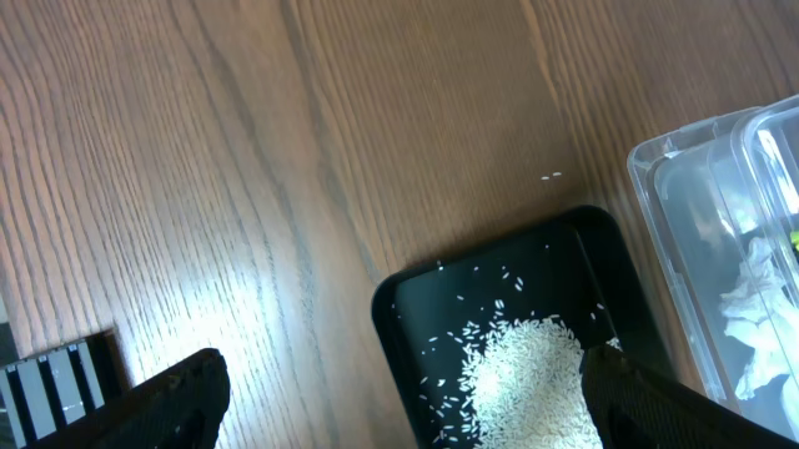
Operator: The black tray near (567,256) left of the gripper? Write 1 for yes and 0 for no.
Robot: 0
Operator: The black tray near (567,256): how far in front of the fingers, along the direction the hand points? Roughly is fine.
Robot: Approximately 0.21 m.
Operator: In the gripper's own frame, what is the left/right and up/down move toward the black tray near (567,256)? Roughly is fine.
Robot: Right 0.13 m; down 0.09 m.
